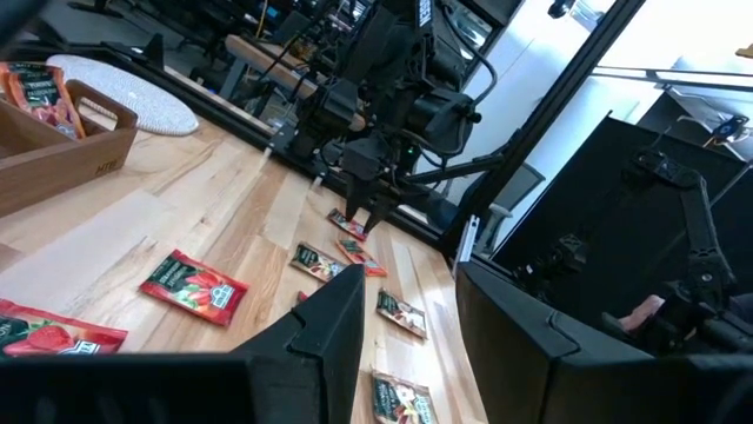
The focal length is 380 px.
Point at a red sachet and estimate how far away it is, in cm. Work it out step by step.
Pixel: (184, 282)
Opposite edges: (156, 268), (236, 309)
Apparent size = √((236 - 156)² + (309 - 268)²) = 90 px
Physical size ≈ 7.5 cm
Depth = focal length × physical size / apparent size = 380 × 7.5 / 90 = 31.7 cm
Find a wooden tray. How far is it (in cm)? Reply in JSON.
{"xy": [51, 163], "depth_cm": 30.0}
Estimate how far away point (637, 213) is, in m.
1.720
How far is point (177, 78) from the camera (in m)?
0.735
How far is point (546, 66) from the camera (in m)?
3.532
